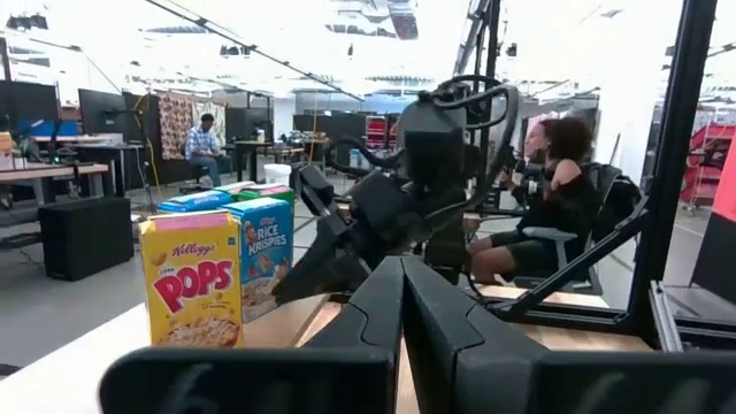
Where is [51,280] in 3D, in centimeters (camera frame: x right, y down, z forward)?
(-248.1, 54.3, 286.5)

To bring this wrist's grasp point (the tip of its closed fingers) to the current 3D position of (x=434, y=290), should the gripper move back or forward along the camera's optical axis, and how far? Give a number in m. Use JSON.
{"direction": "back", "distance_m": 0.027}

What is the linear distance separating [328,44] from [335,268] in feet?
17.836

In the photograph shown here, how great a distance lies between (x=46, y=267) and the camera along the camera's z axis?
114.56 inches

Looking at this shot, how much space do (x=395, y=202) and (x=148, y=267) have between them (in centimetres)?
20.0

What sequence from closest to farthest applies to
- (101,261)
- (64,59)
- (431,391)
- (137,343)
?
(431,391), (137,343), (101,261), (64,59)

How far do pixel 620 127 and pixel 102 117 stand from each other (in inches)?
244.85

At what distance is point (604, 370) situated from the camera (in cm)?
3.6

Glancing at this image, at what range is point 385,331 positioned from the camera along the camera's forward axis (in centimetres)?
6.3

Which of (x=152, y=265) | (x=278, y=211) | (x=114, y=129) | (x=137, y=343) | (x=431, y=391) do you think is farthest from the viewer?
(x=114, y=129)

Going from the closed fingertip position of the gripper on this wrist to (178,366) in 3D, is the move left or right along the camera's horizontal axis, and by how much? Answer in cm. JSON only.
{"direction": "left", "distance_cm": 2.8}

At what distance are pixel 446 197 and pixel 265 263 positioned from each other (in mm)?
208

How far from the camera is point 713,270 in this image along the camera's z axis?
9.517 ft

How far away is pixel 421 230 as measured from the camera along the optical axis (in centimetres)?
33.0

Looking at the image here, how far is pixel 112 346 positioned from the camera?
1.106ft

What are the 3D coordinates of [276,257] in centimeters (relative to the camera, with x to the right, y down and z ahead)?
(-10.6, 5.3, 42.0)

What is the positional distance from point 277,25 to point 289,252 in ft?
18.094

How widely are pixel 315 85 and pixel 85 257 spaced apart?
141.75 inches

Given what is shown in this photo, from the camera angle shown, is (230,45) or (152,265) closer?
(152,265)

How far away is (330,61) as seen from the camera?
17.224 feet

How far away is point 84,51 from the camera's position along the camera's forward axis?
180.95 inches

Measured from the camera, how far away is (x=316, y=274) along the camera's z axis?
327 millimetres

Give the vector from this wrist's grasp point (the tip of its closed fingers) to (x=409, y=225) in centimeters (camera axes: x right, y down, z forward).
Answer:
(2.2, -0.6, 19.3)

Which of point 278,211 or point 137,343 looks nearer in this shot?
point 137,343

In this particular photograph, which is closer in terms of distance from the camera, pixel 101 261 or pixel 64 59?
pixel 101 261

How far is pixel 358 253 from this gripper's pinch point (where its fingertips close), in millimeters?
223

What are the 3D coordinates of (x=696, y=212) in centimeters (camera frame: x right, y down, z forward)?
(458.9, 2.7, 518.7)
